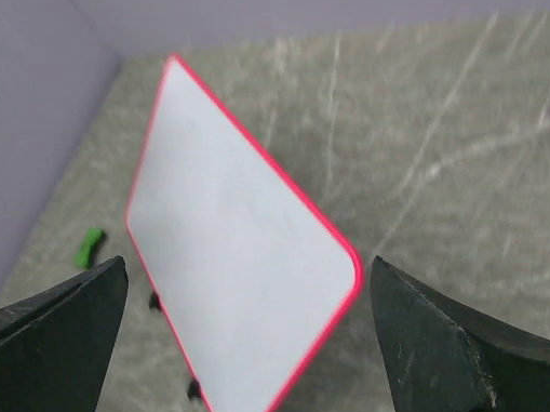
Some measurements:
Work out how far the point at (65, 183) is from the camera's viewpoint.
around 872 mm
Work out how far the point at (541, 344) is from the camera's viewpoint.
around 79 mm
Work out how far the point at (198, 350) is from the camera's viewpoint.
around 512 mm
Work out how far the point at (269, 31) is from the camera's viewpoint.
around 811 mm
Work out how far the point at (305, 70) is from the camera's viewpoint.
around 742 mm
